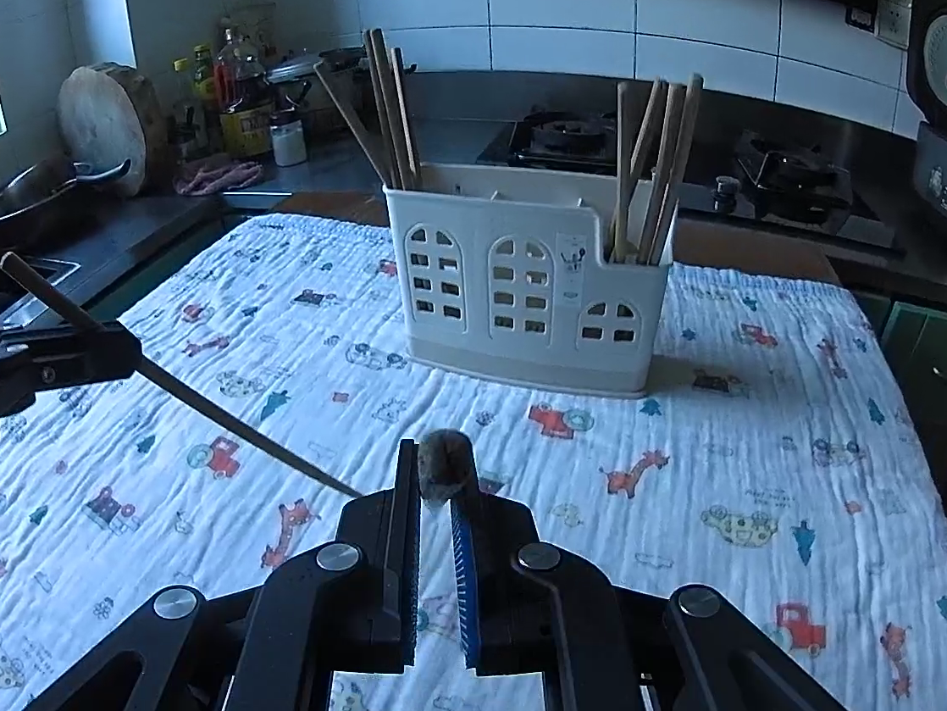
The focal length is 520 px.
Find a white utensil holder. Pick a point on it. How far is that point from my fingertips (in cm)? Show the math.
Where the fingertips would meet: pixel (431, 471), depth ≈ 12.9 cm
White utensil holder: pixel (512, 291), depth ≈ 34.2 cm
Forward = object depth - fingertip depth = 34.2 - 12.9 = 21.3 cm
Right of the fingertips ≈ 5.5 cm
Down from the fingertips ≈ -6.0 cm
Total distance = √(forward² + right² + down²) = √(21.3² + 5.5² + (-6.0)²) = 22.8 cm
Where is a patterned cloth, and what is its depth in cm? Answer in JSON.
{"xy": [766, 474], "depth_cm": 28.0}
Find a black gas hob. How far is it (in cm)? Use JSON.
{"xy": [766, 184], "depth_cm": 72.6}
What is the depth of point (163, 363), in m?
0.428
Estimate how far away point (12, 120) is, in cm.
83.9
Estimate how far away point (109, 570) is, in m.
0.256
